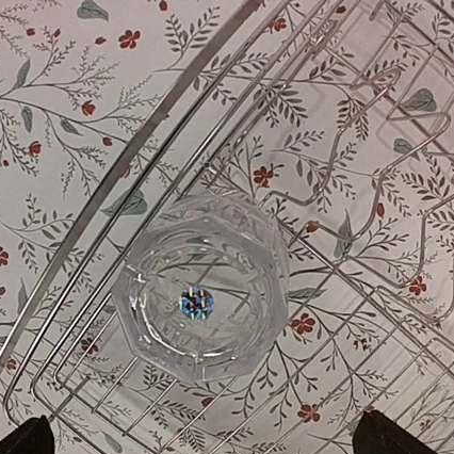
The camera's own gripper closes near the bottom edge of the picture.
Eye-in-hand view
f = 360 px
Which way and how far, horizontally and vertically, to line the fingers up with the dish rack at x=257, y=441, in centimetres? Count right and up as positive. [4.6, -16.1]
How far is the dish rack from me, looking through this camera, in centimetres? 26.3
